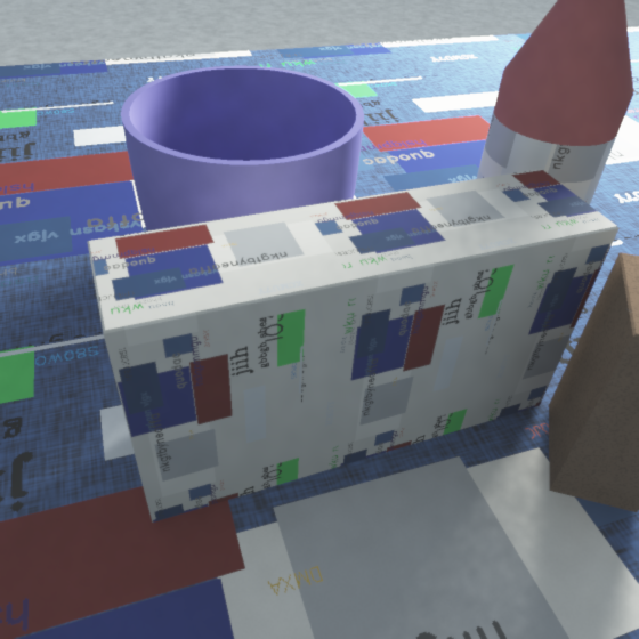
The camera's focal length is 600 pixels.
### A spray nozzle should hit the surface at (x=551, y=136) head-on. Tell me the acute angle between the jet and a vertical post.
About 90°.

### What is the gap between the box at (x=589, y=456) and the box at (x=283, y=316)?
About 5 mm.

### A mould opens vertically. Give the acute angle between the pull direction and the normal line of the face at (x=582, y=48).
About 64°.

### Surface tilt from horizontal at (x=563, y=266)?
About 90°.

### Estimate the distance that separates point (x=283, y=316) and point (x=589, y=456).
About 155 mm.

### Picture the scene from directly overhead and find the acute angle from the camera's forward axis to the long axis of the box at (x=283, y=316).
About 66°.

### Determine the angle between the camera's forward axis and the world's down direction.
About 48°.

